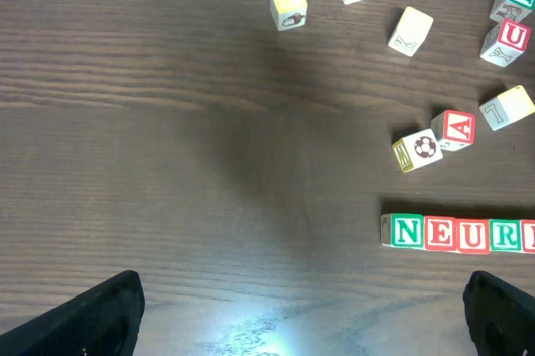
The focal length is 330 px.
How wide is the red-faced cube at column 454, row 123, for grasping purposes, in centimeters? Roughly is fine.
approximately 4 centimeters

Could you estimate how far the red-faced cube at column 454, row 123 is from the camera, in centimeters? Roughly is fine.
approximately 30 centimeters

